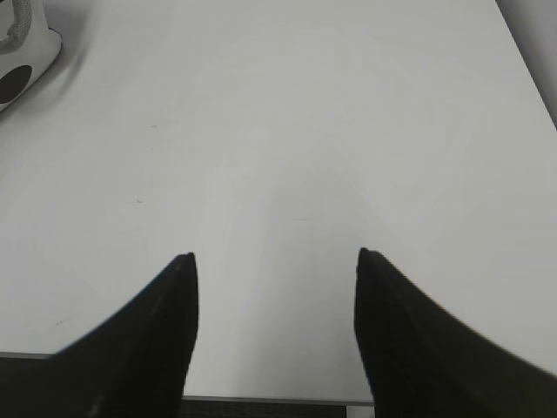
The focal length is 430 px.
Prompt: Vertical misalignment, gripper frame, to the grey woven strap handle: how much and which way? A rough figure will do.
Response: Up by 43 mm

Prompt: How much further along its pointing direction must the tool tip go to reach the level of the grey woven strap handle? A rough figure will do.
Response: 338 mm

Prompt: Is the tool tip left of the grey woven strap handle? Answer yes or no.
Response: No

